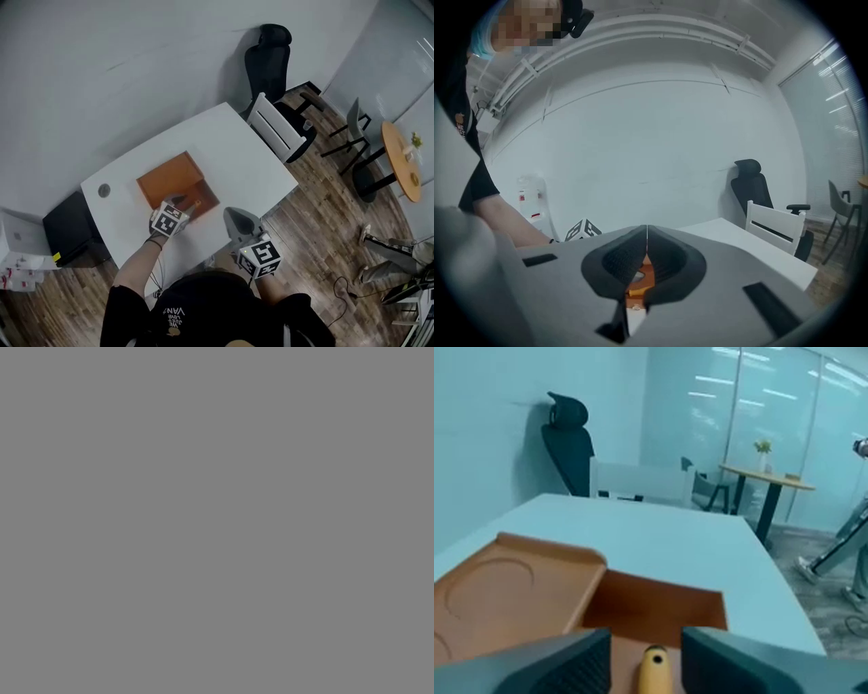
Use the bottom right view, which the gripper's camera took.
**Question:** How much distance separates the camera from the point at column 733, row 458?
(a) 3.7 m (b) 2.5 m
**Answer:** b

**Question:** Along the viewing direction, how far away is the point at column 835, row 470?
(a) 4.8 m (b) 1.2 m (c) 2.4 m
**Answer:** c

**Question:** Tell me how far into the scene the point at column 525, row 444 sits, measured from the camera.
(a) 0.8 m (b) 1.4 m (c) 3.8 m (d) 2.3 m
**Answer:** a

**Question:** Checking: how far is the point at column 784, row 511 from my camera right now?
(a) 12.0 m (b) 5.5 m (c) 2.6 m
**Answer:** c

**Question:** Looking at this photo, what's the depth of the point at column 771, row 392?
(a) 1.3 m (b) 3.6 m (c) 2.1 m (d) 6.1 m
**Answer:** c

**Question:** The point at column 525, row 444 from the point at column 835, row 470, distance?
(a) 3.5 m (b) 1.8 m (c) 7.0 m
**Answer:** a

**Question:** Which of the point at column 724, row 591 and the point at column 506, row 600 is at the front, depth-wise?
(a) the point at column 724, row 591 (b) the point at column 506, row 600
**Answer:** b

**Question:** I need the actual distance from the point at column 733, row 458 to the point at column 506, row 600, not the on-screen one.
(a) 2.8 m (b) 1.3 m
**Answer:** a

